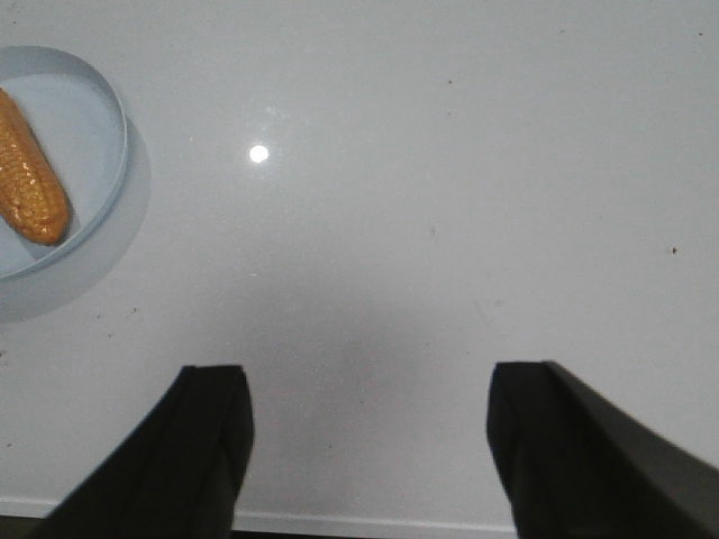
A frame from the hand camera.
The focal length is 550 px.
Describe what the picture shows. Two dark gripper fingers reach over a mostly bare, speckled white surface, with a light blue round dish holding an orange-brown, corn-like item partly in view at the upper left.
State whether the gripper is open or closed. It is open.
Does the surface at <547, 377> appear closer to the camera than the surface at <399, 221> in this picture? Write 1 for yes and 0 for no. 1
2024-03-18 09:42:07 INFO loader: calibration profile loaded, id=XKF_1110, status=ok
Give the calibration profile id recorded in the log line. XKF_1110
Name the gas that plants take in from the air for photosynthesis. Carbon dioxide
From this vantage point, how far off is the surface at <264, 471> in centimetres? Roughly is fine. 32
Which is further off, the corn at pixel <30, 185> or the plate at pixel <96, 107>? plate
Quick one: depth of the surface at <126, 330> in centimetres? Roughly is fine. 35
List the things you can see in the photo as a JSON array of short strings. ["light blue round dish", "orange-brown corn-shaped item", "white tabletop", "two dark gripper fingers"]
